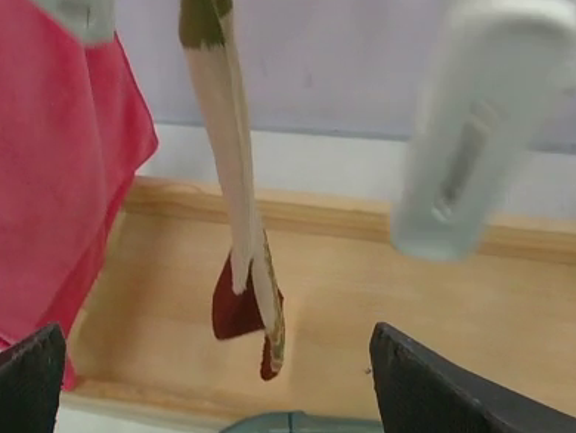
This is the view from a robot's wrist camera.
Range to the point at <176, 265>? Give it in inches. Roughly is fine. Around 23 in
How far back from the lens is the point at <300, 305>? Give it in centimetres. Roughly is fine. Around 55 cm
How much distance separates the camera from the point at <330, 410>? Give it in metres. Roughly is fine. Around 0.49 m
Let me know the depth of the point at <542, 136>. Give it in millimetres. Around 684 mm
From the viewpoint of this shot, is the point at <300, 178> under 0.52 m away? No
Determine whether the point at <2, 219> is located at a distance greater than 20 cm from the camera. Yes
